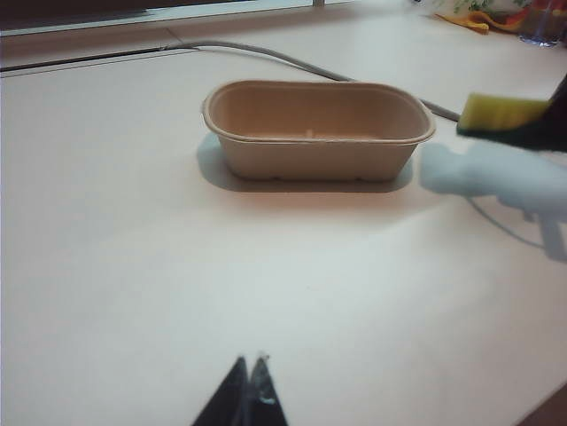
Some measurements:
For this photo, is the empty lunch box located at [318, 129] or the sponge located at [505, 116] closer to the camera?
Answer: The sponge
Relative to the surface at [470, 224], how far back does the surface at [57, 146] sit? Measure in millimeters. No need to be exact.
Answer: Approximately 48 mm
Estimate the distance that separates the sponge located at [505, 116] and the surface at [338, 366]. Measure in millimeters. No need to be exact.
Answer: Approximately 225 mm
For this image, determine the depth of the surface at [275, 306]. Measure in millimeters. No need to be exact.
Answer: Approximately 237 mm
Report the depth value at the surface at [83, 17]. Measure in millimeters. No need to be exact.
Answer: Approximately 586 mm
